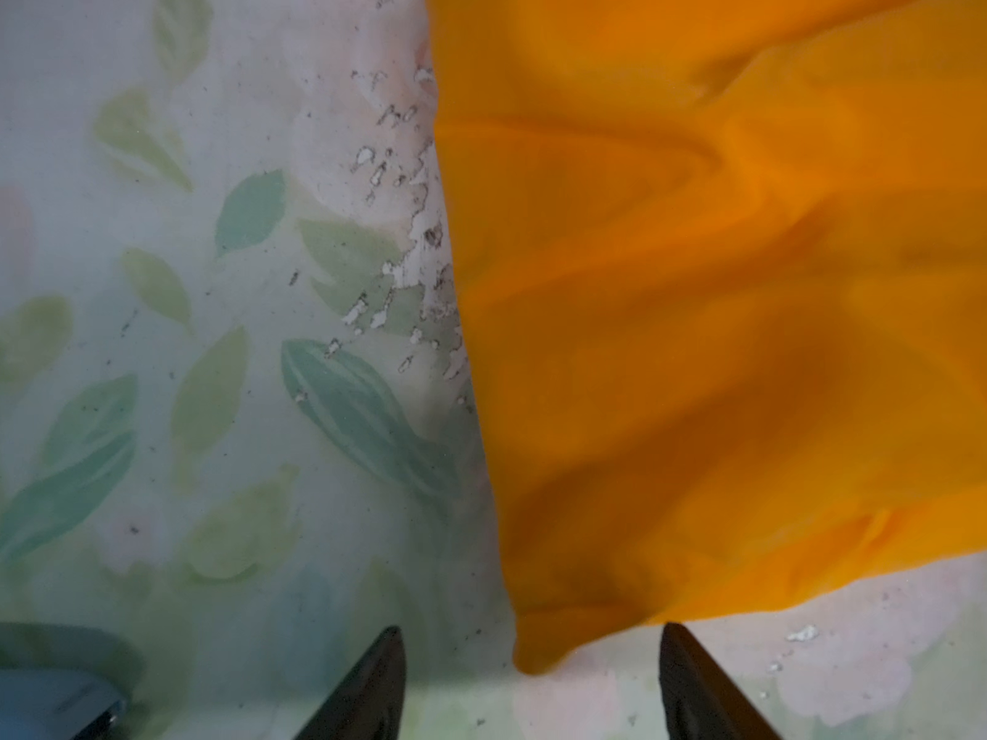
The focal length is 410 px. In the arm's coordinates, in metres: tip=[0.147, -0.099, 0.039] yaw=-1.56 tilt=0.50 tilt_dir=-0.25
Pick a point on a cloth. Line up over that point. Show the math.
Cloth: at (796, 217)
Spot straight below the gripper: (524, 624)
Error right in the image ≈ 0.073 m
Error up in the image ≈ 0.096 m
Image right, in the arm's axes = (cos(yaw), sin(yaw)) = (cos(-1.56), sin(-1.56)) = (0.011, -1.000)
Image up, in the arm's axes = (-sin(yaw), cos(yaw)) = (1.000, 0.011)
Move = error right · image right + error up · image up = 0.073 · (0.011, -1.000) + 0.096 · (1.000, 0.011) = (0.097, -0.072) m
Goal = tip + move = (0.147, -0.099) + (0.097, -0.072) = (0.244, -0.171) m
Distance to move = √(0.097² + (-0.072)²) = 0.121 m
Lined up before the move (within 0.02 m)? 0.121 ≥ 0.02, so no
